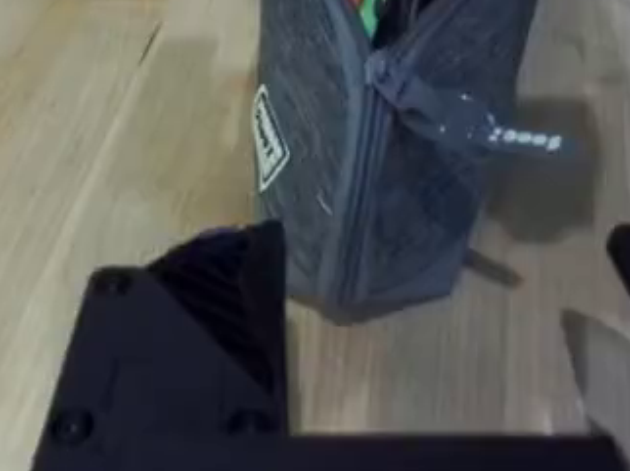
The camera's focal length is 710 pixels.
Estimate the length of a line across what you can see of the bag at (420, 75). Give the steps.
True span ≈ 9.4 cm
Opposite edges: (259, 75), (517, 75)
Span in the image = 517 − 259 = 258 px
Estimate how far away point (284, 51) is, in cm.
25.0
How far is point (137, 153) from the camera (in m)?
0.322
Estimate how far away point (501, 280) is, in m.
0.267
